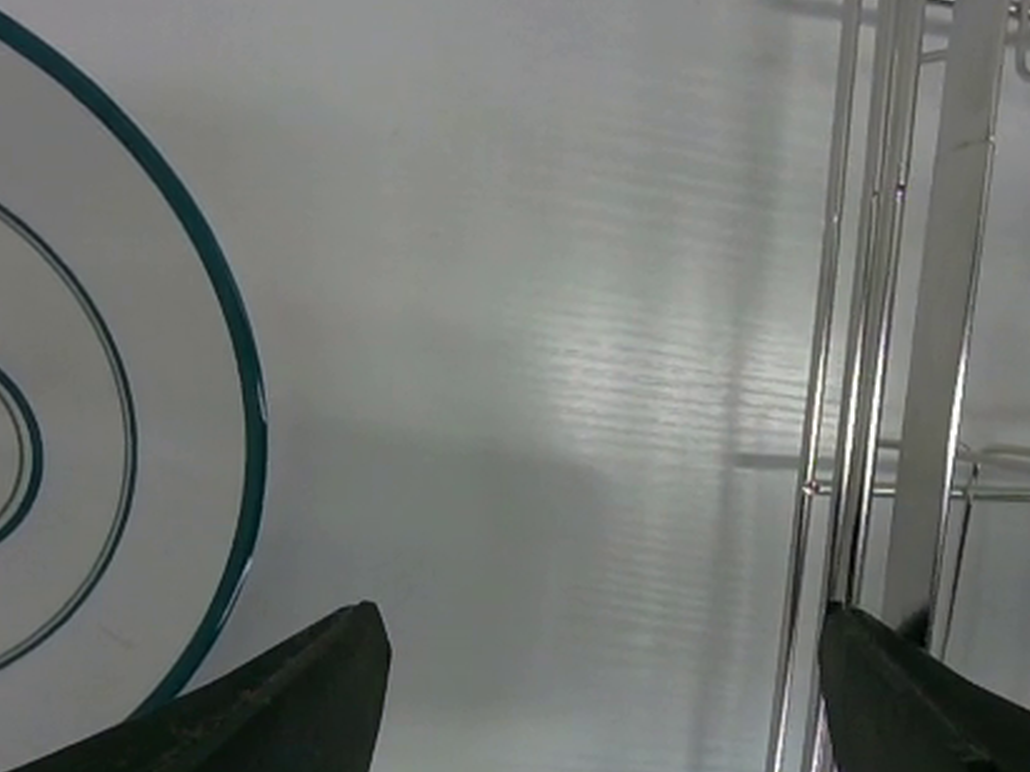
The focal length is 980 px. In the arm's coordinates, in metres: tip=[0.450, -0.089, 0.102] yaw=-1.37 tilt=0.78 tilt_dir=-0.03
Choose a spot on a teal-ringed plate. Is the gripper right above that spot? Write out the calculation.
Teal-ringed plate: at (8, 408)
Spot straight below the gripper: (528, 538)
Offset right in the image ≈ -0.111 m
Offset up in the image ≈ 0.033 m
Image right, in the arm's axes = (cos(yaw), sin(yaw)) = (cos(-1.37), sin(-1.37)) = (0.199, -0.980)
Image up, in the arm's axes = (-sin(yaw), cos(yaw)) = (0.980, 0.199)
Move = offset right × image right + offset up × image up = -0.111 × (0.199, -0.980) + 0.033 × (0.980, 0.199) = (0.010, 0.115) m
Goal = tip + move = (0.450, -0.089) + (0.010, 0.115) = (0.460, 0.026) m
Distance to move = √(0.010² + 0.115²) = 0.115 m
Lined up (within 0.02 m)? 0.115 ≥ 0.02, so no
